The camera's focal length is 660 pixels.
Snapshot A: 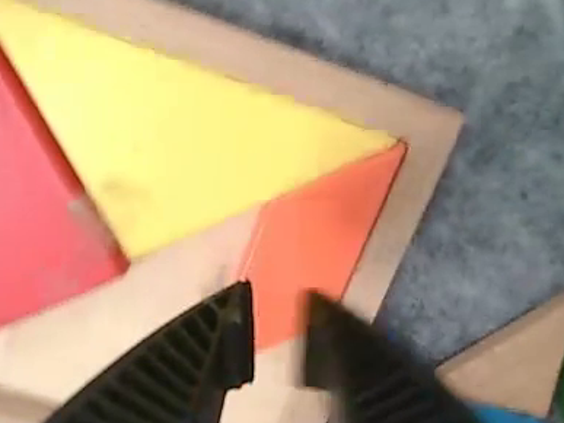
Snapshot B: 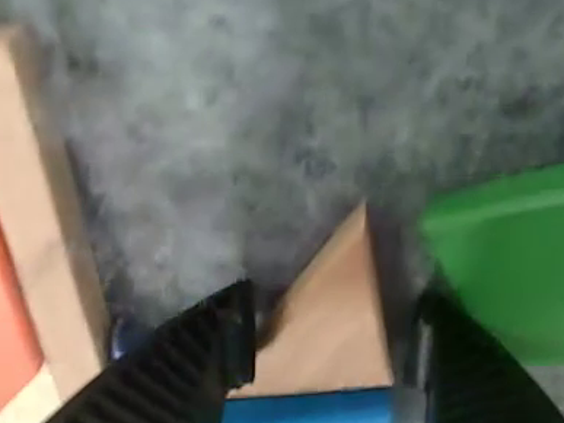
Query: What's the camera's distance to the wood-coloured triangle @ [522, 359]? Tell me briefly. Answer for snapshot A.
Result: Depth: 17.0 cm.
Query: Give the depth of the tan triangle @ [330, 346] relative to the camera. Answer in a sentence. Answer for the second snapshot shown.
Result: The camera is 12.0 cm from the tan triangle @ [330, 346].
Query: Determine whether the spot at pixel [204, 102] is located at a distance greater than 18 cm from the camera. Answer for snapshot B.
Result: no
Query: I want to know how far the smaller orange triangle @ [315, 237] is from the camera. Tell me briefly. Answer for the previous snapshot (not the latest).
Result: About 15.8 cm.
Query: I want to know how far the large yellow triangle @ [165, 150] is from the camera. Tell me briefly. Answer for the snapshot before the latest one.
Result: Depth: 15.0 cm.
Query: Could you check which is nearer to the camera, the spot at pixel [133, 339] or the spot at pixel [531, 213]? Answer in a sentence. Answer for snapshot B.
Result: It's the spot at pixel [531, 213].
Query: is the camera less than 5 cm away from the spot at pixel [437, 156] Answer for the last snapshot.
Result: no
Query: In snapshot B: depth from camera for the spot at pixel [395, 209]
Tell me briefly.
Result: 10.8 cm or so.
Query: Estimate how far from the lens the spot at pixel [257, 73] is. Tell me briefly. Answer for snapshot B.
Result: Somewhere near 9.5 cm.
